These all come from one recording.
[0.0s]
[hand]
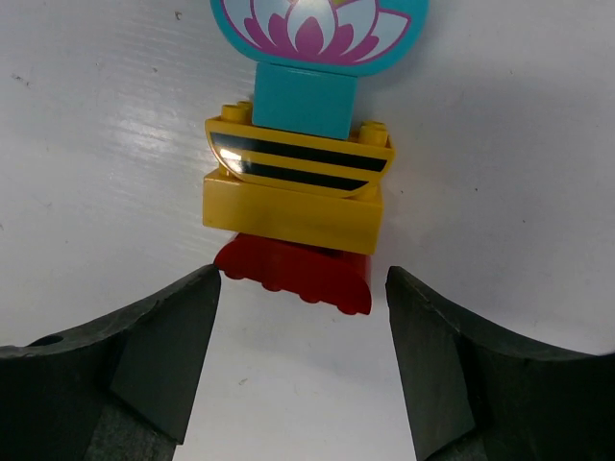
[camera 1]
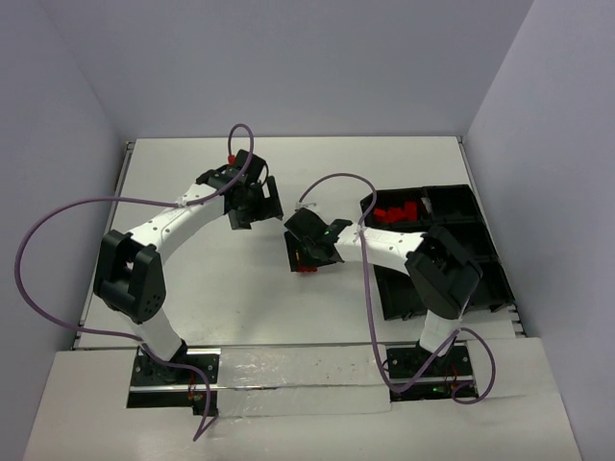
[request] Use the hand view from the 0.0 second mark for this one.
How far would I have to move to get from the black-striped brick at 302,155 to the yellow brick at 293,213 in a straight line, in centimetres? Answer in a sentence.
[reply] In the real scene, the black-striped brick at 302,155 and the yellow brick at 293,213 are separated by 2.1 centimetres, point to point.
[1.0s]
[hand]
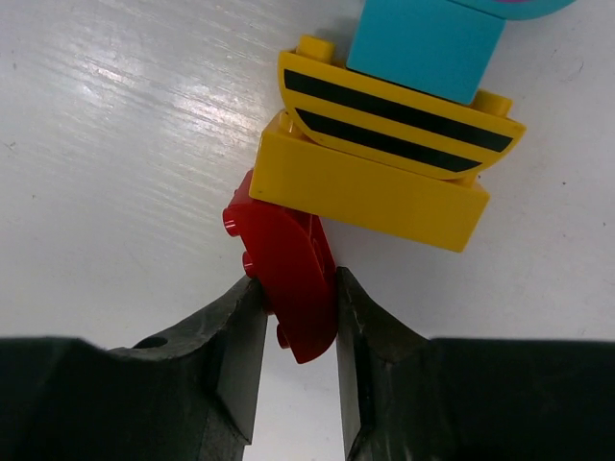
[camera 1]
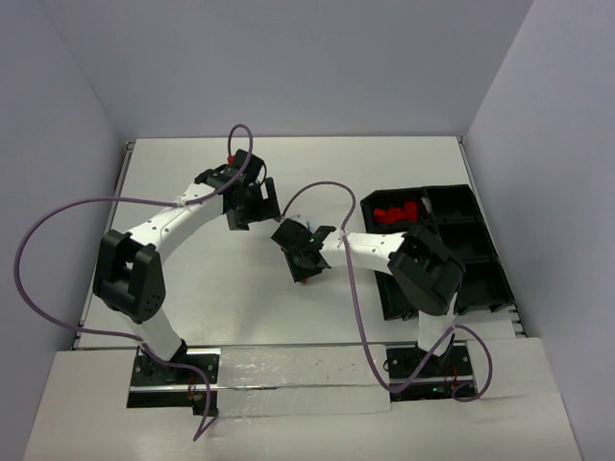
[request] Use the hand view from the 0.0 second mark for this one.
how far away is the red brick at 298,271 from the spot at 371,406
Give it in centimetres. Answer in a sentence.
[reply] Taking depth into account, the spot at 371,406 and the red brick at 298,271 are 10.9 centimetres apart.
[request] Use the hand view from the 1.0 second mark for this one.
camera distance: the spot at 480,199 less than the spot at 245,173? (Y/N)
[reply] Y.
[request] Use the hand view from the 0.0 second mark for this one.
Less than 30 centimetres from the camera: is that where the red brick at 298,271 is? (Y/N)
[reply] Y.
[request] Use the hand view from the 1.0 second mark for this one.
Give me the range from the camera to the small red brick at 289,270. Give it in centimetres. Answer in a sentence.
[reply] Measured from the camera, the small red brick at 289,270 is 11.8 centimetres away.
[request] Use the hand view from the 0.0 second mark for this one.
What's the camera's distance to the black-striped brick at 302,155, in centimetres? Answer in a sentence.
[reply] Relative to the camera, the black-striped brick at 302,155 sits at a depth of 12.5 centimetres.
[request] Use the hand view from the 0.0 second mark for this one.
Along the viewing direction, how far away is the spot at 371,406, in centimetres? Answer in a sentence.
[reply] The estimated depth of the spot at 371,406 from the camera is 20.4 centimetres.
